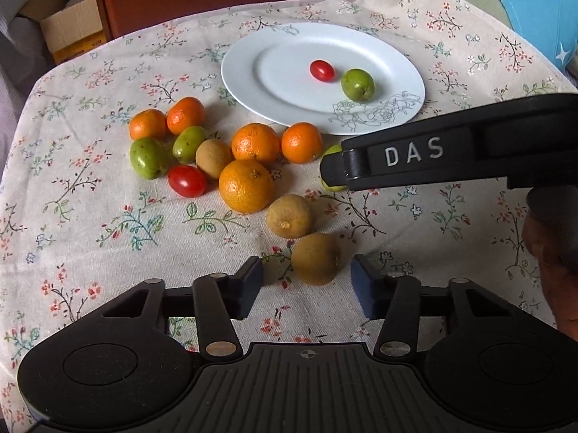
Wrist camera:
Confirm or deny: the kiwi at (x=316, y=254) is wider than 0.5in. -> yes
Could you estimate how far the kiwi at (x=316, y=254) is from the camera? Use inches. No need to be exact. -> 6in
At what distance from the camera does the red cherry tomato at (x=187, y=180) appear? Use inches. No need to be exact. -> 7in
Find which of the green fruit at (x=148, y=155) and the white plate at (x=265, y=67) lies farther from the camera. -> the white plate
